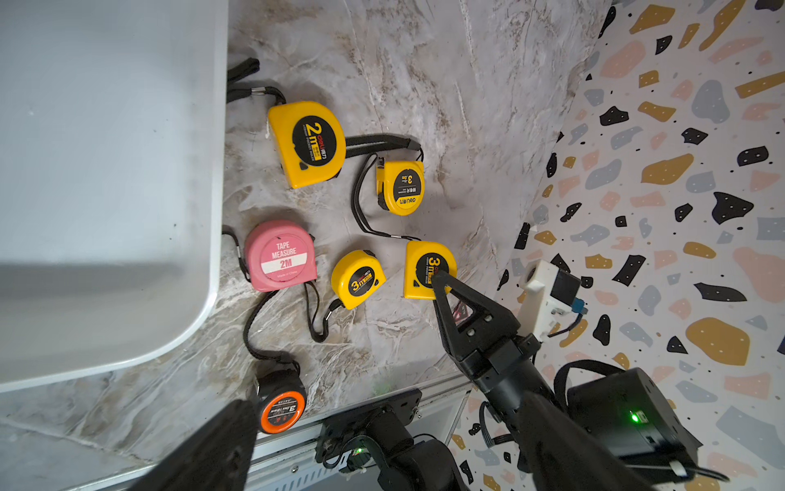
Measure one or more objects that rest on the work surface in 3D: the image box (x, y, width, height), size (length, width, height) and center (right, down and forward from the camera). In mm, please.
1. yellow tape measure: [268, 101, 78, 88], [54, 52, 32], [-71, -80, 229] mm
2. yellow tape measure: [377, 159, 48, 57], [50, 49, 28], [5, -60, 304] mm
3. yellow tape measure: [331, 250, 55, 60], [55, 52, 28], [-43, 31, 307] mm

